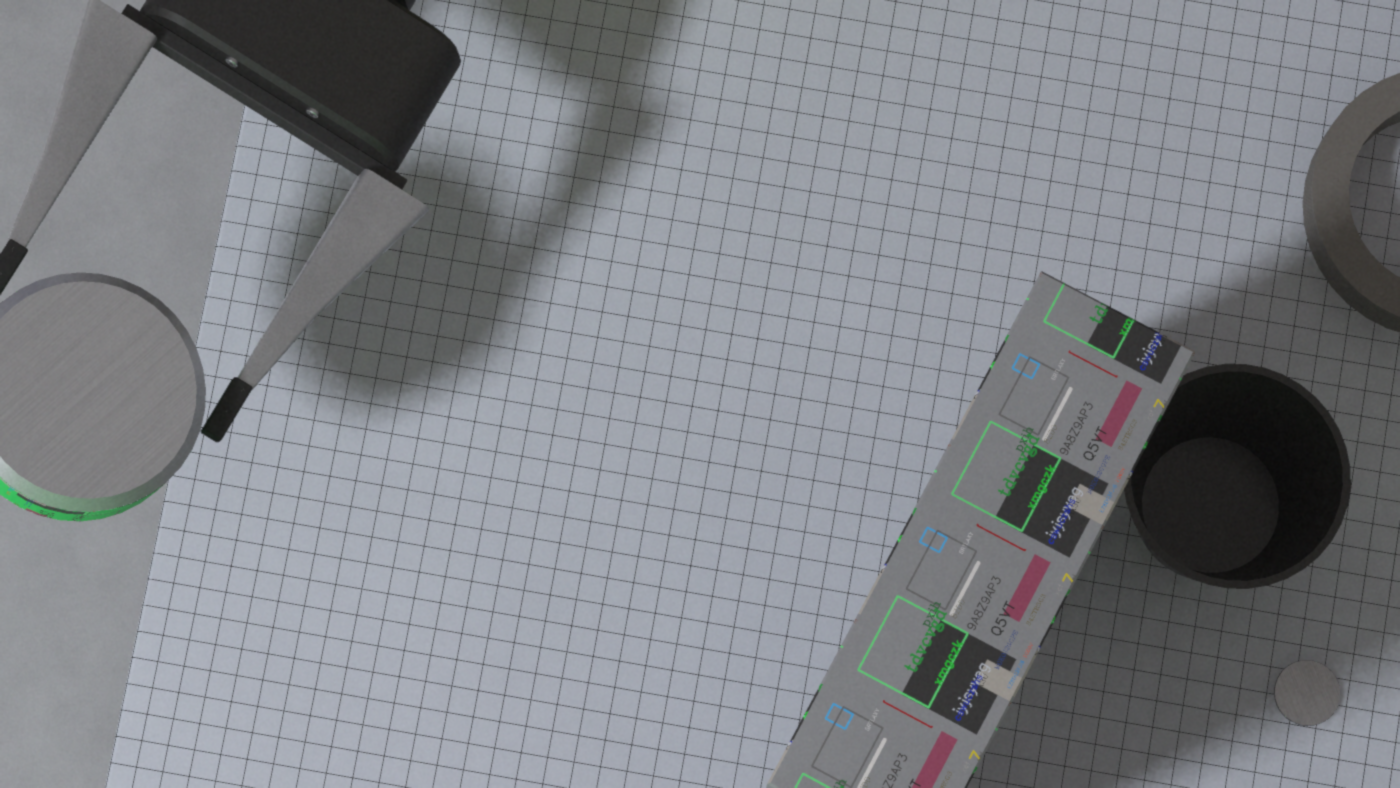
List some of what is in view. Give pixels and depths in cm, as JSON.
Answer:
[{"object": "cup", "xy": [1240, 478], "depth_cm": 143.9}]

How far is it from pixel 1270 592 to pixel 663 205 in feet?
0.928

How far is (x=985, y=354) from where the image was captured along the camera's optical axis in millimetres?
1452

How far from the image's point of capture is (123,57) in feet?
4.327

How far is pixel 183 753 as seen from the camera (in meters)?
1.424

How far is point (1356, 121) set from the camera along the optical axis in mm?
1444

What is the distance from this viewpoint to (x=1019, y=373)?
3.819 ft

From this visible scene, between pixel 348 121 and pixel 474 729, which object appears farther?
pixel 474 729

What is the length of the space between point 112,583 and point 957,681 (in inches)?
47.14

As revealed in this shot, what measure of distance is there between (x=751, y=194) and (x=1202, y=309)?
7.25 inches

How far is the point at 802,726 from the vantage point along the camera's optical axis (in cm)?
114.4

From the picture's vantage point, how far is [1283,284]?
1457mm

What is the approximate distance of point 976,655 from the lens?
3.766 feet

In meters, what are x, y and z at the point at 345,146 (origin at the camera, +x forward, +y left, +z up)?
(1.341, 0.129, 0.090)

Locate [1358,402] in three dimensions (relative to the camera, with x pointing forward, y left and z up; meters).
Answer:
(1.448, -0.259, -0.003)

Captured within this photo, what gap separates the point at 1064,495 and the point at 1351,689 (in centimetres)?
31.5

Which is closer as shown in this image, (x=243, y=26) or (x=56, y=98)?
(x=243, y=26)

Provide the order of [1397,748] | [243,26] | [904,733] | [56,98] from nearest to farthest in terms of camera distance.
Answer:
[904,733] < [243,26] < [1397,748] < [56,98]
